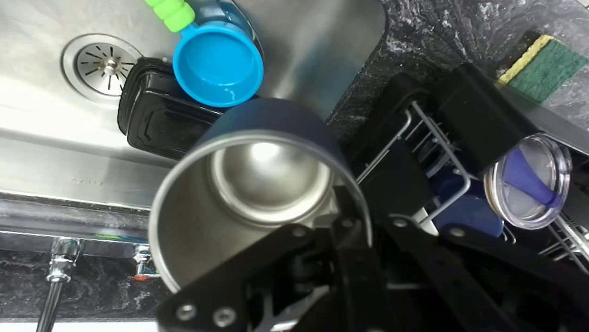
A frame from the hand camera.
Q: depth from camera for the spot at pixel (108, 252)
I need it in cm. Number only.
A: 64
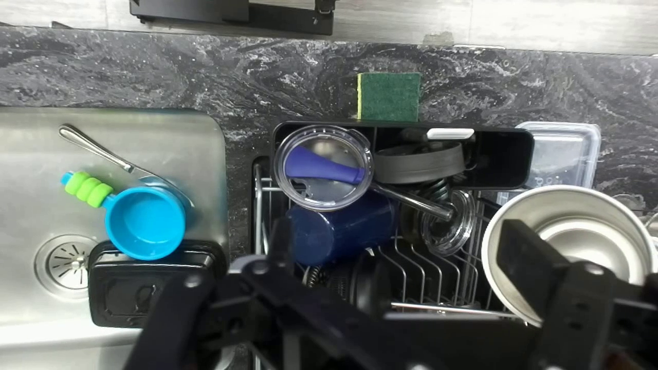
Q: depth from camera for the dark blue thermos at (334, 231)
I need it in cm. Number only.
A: 34
